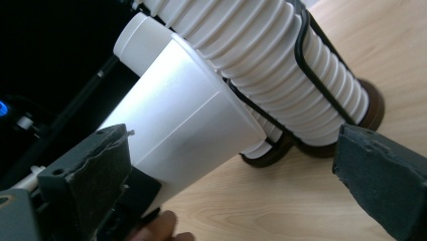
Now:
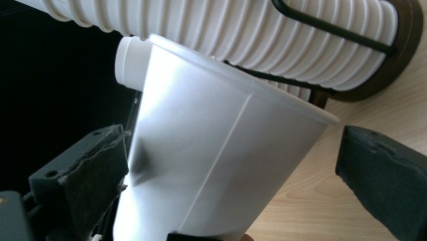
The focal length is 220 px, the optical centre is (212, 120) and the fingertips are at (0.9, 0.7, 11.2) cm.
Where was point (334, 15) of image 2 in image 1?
[331, 83]
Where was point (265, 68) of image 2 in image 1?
[259, 100]
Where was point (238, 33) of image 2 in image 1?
[257, 62]
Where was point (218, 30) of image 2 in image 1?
[242, 52]
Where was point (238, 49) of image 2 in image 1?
[249, 75]
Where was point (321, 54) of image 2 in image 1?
[309, 109]
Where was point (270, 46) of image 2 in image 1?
[275, 85]
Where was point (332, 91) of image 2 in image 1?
[300, 142]
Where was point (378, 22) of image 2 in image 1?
[355, 103]
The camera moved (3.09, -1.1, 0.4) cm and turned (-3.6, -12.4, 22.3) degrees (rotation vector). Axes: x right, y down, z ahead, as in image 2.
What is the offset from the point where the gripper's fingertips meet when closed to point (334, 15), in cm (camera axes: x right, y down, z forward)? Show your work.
In image 1: (331, 83)
Lens distortion: small
Corrected for the turn = (331, 83) rotated by (3.6, 12.4, -22.3) degrees = (372, 2)
Shift in x = 372 - 334 = 38 px
Pixels from centre = 372 - 212 = 160 px
Depth = (focal length × move right - pixels from centre × move ahead) / shift = (220 × 3.09 - 160 × 0.4) / 38 = (679.8 - 64) / 38 = 615.8 / 38 = 16.2 cm
Right of the camera = (x - centre x) × depth / focal length = (334 - 212) × 16.2 / 220 = 9.0 cm
Down from the camera = (y - centre y) × depth / focal length = (15 - 120) × 16.2 / 220 = -7.7 cm
From the fingertips = (right, down, depth) - fingertips = (9.0, -7.7, 16.2) - (0.9, 0.7, 11.2) = (8.1, -8.4, 5.0) cm
If I closed now, would that point be between the fingertips? no
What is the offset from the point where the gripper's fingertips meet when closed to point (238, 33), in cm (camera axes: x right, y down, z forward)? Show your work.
In image 1: (257, 62)
Lens distortion: small
Corrected for the turn = (257, 62) rotated by (3.6, 12.4, -22.3) degrees = (279, 20)
Shift in x = 279 - 238 = 41 px
Pixels from centre = 279 - 212 = 67 px
Depth = (focal length × move right - pixels from centre × move ahead) / shift = (220 × 3.09 - 67 × 0.4) / 41 = (679.8 - 26.8) / 41 = 653 / 41 = 15.9 cm
Right of the camera = (x - centre x) × depth / focal length = (238 - 212) × 15.9 / 220 = 1.9 cm
Down from the camera = (y - centre y) × depth / focal length = (33 - 120) × 15.9 / 220 = -6.3 cm
From the fingertips = (right, down, depth) - fingertips = (1.9, -6.3, 15.9) - (0.9, 0.7, 11.2) = (1.0, -7.0, 4.7) cm
If I closed now, would that point be between the fingertips? no
